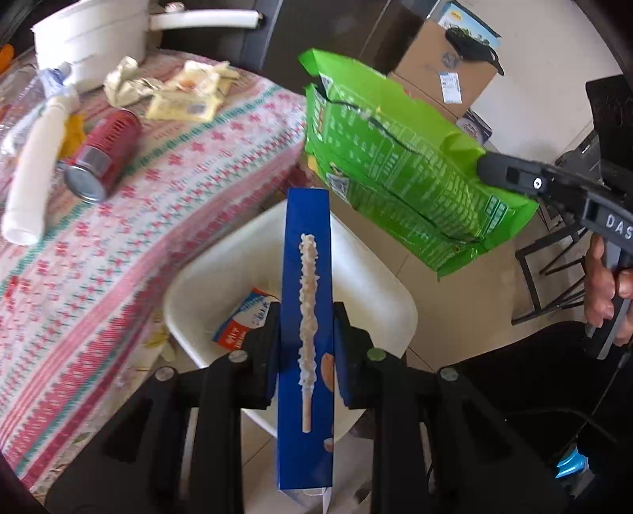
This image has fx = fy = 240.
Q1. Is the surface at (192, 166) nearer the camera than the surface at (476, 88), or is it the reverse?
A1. The surface at (192, 166)

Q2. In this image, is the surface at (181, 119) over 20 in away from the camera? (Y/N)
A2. N

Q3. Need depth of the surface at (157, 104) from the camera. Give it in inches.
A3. About 8.8 in

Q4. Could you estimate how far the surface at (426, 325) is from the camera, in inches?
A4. About 23.9 in

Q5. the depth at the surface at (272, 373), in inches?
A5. About 3.0 in

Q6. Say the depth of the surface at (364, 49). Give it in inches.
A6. About 22.3 in

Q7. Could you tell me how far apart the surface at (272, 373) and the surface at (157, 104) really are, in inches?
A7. About 12.7 in

